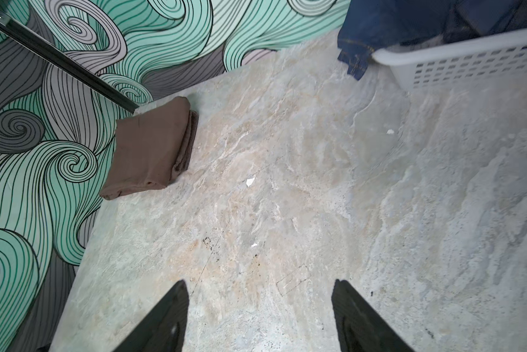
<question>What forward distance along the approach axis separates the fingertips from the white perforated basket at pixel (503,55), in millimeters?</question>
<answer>The white perforated basket at pixel (503,55): 181 mm.</answer>
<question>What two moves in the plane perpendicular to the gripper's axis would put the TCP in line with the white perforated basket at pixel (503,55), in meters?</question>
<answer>Shift 0.259 m to the right and 0.092 m up.</answer>
